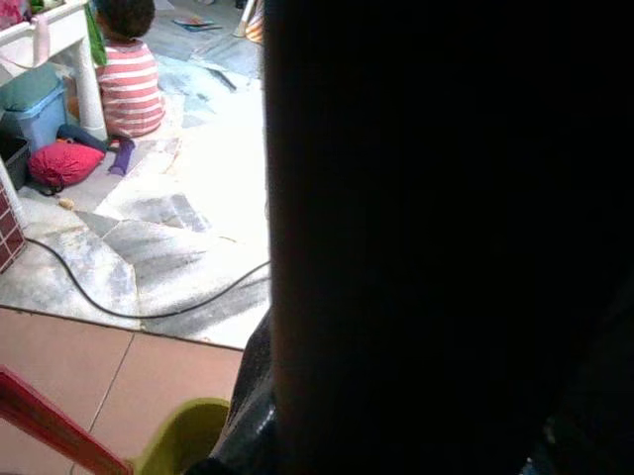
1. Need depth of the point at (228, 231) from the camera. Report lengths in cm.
111.0 cm
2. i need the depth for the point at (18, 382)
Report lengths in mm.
255 mm
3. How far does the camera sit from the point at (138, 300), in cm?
91.2 cm
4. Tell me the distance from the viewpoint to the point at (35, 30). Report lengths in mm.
865 mm
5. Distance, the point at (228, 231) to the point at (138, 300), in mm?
301 mm
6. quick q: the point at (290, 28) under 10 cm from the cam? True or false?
true
